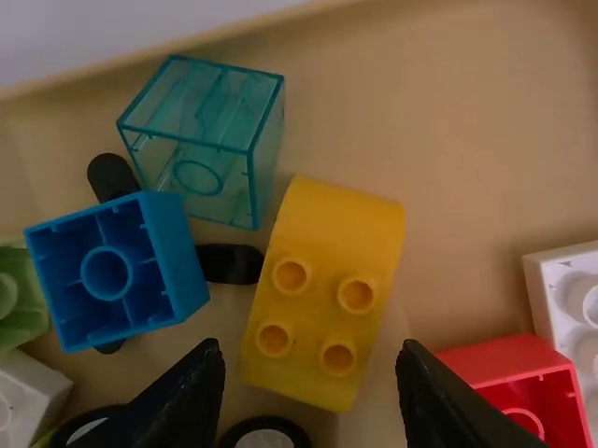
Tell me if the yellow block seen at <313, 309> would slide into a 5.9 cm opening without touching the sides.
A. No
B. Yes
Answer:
B
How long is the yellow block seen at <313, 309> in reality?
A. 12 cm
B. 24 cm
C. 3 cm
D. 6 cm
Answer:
D
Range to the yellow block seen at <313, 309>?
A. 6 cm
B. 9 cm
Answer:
B
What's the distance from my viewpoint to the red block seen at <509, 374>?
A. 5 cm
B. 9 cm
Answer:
B
